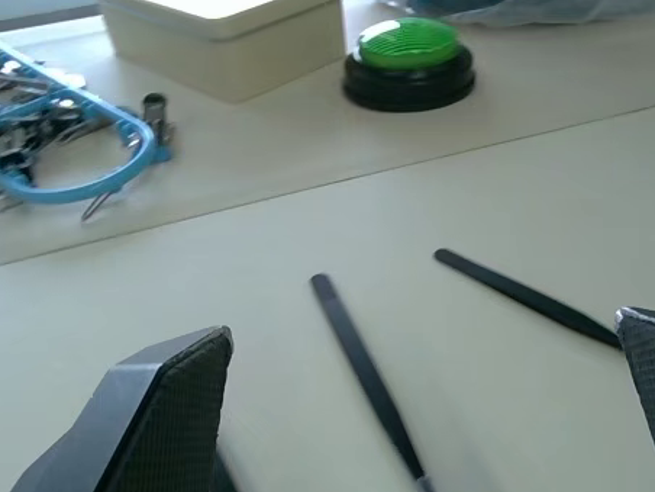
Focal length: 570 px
A string stretched from pixel 406,193 to pixel 97,199 would measure 6.2 in.
Pixel 448,16 and pixel 97,199 differ in depth, and the closer of them is pixel 97,199.
The depth of pixel 400,157 is 12.5 in.
